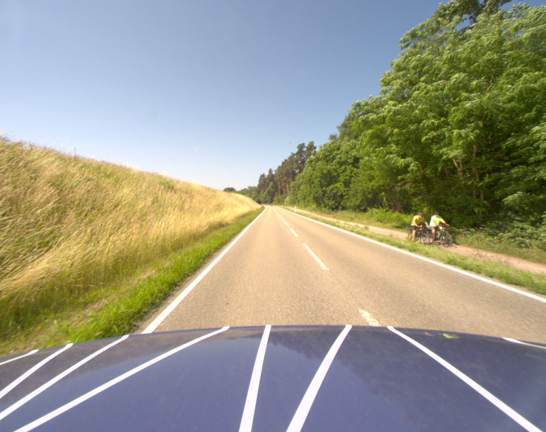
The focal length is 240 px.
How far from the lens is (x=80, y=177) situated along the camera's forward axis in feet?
30.9

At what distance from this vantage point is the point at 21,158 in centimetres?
829

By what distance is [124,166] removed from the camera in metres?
16.7

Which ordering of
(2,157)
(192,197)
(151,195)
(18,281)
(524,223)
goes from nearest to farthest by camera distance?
(18,281) < (2,157) < (524,223) < (151,195) < (192,197)

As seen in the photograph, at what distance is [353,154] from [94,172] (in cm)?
3277

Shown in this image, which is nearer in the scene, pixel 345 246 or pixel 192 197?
pixel 345 246

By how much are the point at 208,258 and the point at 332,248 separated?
4.54 meters

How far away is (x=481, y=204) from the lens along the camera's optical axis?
500 inches

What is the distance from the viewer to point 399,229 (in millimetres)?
20804

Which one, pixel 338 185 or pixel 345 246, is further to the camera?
pixel 338 185

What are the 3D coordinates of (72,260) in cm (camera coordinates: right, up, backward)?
(-359, -80, -424)

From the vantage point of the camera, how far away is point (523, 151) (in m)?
11.7

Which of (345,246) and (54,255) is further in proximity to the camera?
(345,246)

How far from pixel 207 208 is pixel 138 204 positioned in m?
10.4

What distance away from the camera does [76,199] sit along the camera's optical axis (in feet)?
28.1

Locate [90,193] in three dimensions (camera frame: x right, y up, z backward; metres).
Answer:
(-7.40, 0.91, -9.46)

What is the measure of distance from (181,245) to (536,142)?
14506mm

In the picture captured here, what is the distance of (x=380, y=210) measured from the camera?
28.2 meters

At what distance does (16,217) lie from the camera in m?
5.57

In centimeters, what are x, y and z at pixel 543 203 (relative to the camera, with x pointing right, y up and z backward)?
(1196, 57, -1073)

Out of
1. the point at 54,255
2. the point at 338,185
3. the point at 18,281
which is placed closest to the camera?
the point at 18,281

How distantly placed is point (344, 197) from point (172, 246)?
104 feet

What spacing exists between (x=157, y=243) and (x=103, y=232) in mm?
2217
